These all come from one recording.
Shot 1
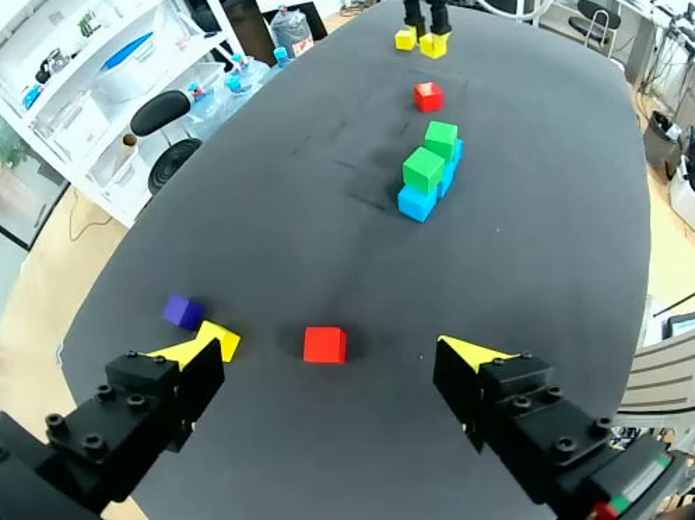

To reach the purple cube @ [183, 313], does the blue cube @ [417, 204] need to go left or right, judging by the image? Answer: left
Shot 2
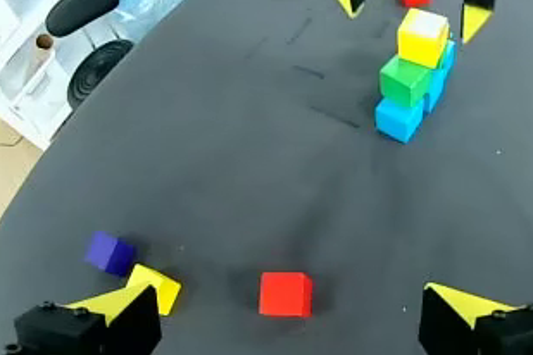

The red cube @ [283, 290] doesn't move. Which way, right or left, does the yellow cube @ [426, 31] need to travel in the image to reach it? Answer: left
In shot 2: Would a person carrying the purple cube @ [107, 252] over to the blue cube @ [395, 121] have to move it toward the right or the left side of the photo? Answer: right
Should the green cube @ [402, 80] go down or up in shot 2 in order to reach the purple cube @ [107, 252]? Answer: down
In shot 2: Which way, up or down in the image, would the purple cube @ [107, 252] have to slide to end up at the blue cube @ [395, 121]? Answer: up
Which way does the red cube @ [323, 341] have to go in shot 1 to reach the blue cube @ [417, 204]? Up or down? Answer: up
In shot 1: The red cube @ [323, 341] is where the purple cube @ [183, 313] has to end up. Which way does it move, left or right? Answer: right
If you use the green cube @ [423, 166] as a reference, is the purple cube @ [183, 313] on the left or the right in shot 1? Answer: left
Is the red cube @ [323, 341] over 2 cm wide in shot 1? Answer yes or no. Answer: yes
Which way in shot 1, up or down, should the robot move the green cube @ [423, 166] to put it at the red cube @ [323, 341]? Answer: down
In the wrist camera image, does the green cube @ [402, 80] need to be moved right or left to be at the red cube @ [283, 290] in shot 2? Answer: left
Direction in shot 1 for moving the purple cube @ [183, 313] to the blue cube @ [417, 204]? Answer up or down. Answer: up
